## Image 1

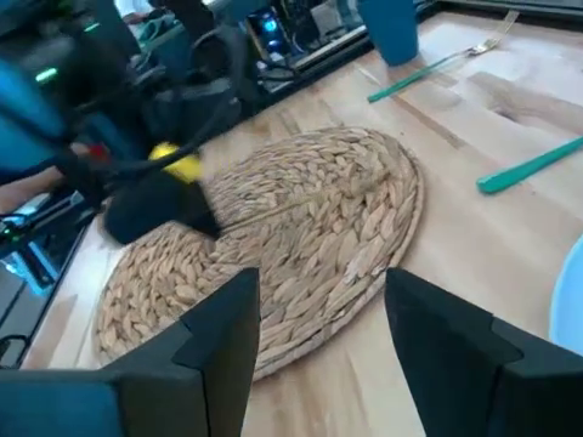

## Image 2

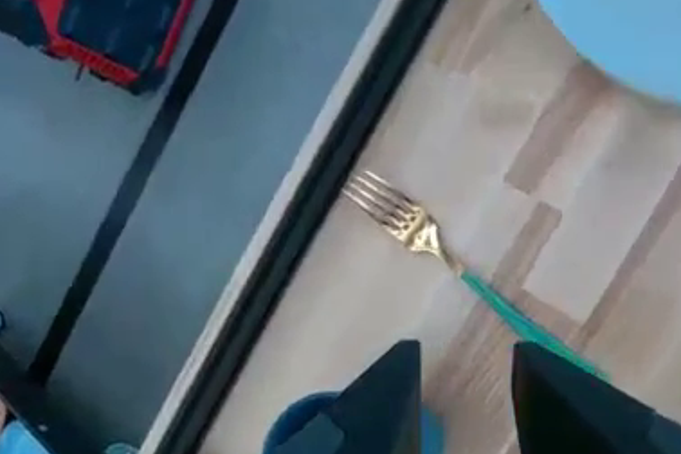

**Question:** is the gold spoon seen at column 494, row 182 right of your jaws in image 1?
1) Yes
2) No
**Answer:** 1) Yes

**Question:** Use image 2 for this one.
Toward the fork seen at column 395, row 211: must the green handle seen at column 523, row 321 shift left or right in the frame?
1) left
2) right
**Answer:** 1) left

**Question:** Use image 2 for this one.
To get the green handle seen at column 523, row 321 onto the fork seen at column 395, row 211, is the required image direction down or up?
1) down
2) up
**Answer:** 2) up

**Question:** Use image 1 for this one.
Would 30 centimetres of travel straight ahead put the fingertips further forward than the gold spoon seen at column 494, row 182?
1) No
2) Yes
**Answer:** 2) Yes

